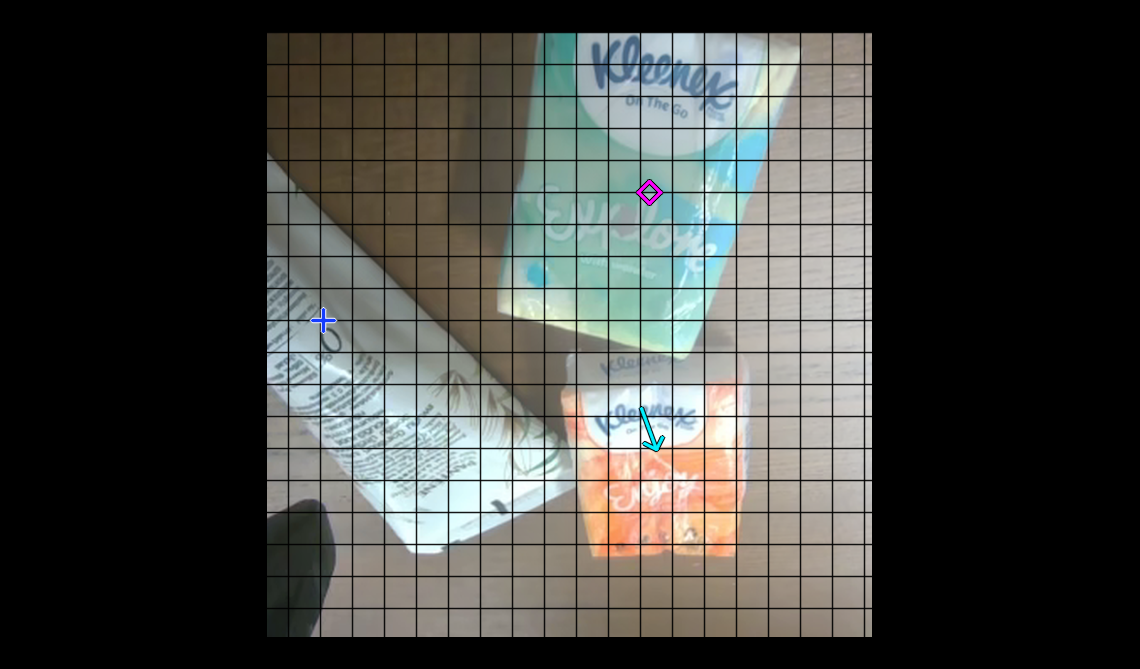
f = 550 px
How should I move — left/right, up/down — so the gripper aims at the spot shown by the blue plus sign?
left: 2.7 in / up: 0.7 in
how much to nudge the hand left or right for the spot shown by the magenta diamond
right: 0.4 in
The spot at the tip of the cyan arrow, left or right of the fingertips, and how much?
right: 0.6 in
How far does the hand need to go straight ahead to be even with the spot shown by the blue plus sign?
around 1.9 in
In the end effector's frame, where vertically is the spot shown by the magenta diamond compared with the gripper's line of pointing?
up: 2.0 in
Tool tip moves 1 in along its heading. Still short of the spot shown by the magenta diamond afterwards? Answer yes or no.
yes
